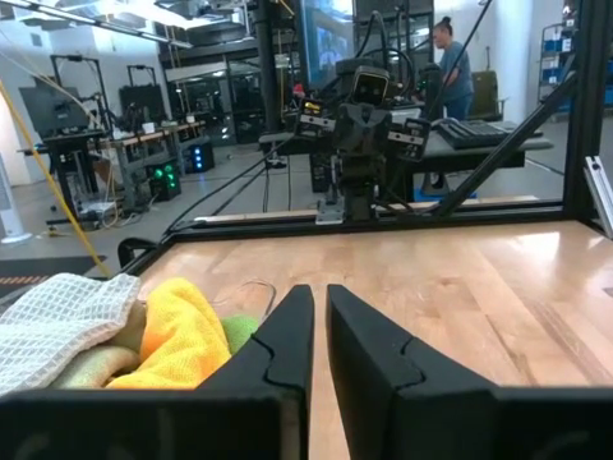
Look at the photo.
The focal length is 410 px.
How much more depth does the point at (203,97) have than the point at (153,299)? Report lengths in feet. 15.9 ft.
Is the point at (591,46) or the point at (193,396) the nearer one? The point at (193,396).
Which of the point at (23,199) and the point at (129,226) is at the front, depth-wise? The point at (129,226).
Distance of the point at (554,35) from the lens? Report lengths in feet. 14.3 ft.
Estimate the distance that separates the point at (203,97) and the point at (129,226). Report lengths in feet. 6.7 ft.
